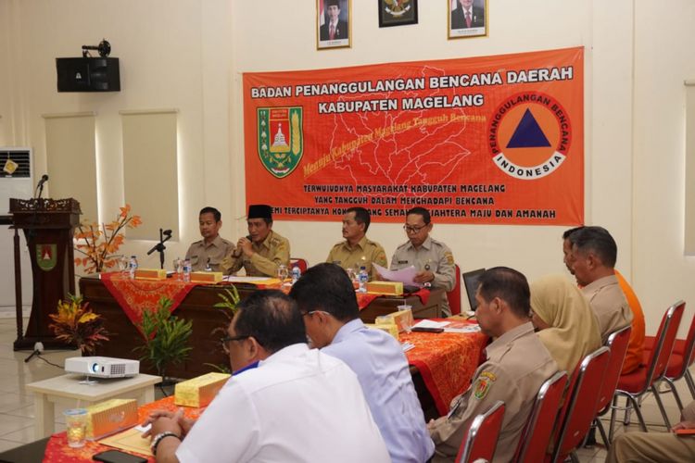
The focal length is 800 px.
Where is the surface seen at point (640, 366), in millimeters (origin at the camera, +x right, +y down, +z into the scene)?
(1637, 752, 4484)

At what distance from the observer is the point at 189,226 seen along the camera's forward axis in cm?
881

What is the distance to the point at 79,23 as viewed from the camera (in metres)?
9.41

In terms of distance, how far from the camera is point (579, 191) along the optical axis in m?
6.95

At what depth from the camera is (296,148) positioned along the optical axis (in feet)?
26.8

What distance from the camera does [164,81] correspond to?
8.89m

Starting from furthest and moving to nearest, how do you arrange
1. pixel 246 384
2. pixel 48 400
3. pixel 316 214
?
pixel 316 214 > pixel 48 400 > pixel 246 384

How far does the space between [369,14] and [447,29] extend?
811mm

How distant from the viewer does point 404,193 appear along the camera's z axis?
7.70 meters

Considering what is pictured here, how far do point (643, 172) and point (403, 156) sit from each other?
216cm

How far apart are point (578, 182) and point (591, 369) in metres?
4.10

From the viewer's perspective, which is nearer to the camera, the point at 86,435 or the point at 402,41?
the point at 86,435

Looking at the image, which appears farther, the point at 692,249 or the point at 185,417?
the point at 692,249

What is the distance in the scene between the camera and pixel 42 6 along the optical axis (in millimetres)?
9680

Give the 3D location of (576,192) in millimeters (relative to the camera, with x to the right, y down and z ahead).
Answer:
(1987, -341, 6961)

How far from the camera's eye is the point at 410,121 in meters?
7.61

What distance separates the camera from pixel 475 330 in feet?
14.3

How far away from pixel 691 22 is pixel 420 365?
4430 millimetres

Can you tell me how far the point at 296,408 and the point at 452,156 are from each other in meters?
5.78

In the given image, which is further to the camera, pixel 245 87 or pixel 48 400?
pixel 245 87

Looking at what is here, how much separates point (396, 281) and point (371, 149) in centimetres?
266

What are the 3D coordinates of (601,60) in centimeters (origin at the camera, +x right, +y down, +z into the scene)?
(215, -145, 679)

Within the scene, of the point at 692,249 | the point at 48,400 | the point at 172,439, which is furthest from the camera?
the point at 692,249
